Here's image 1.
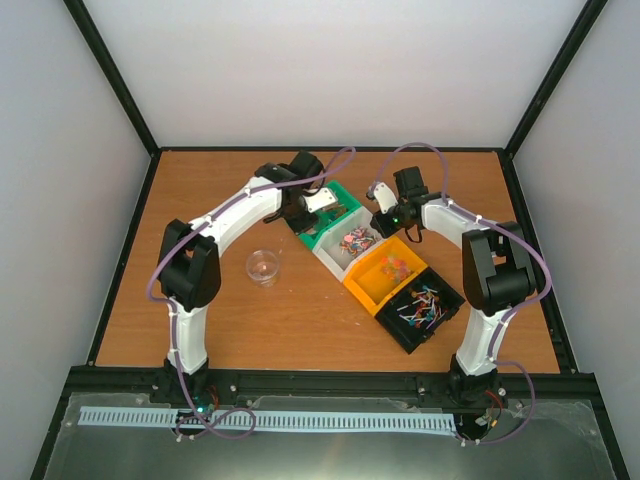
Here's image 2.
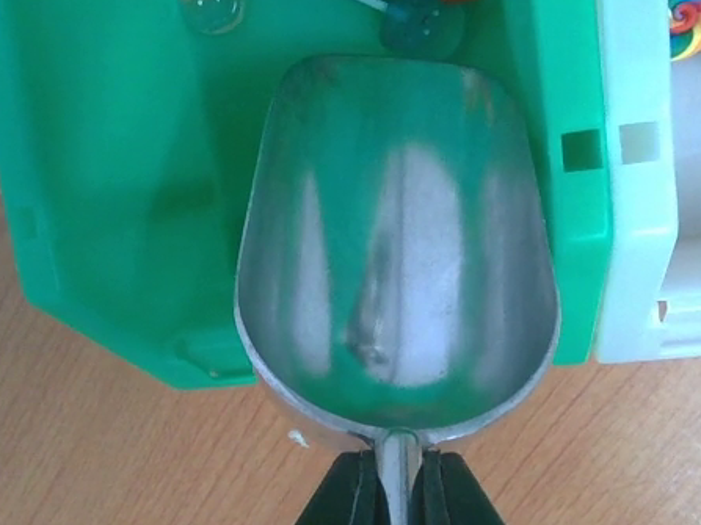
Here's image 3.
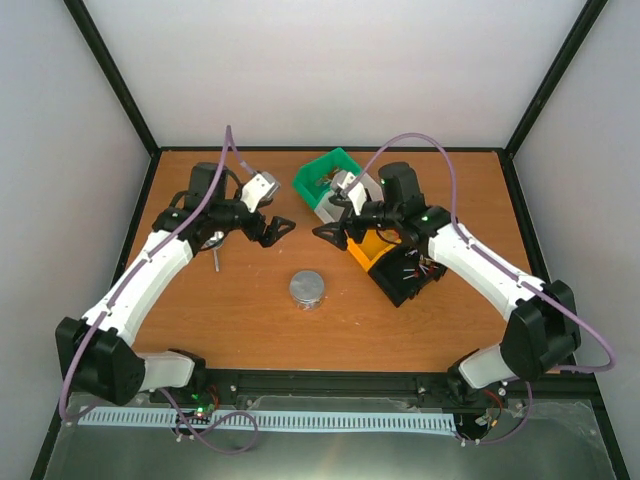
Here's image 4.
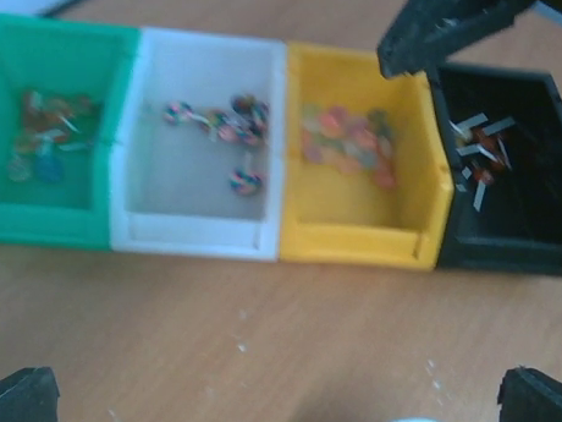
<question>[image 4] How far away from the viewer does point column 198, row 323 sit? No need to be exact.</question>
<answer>348 mm.</answer>
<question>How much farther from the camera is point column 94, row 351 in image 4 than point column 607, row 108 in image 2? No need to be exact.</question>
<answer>224 mm.</answer>
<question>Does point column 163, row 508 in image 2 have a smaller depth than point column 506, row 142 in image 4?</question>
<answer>Yes.</answer>
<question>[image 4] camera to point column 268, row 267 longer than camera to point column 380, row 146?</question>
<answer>No.</answer>
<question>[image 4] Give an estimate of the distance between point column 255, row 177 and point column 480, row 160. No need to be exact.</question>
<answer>217 mm.</answer>
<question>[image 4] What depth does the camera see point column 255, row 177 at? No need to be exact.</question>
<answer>415 mm.</answer>
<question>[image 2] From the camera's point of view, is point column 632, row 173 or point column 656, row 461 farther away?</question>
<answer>Point column 656, row 461.</answer>
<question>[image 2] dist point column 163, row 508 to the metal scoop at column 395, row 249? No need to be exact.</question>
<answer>167 mm.</answer>
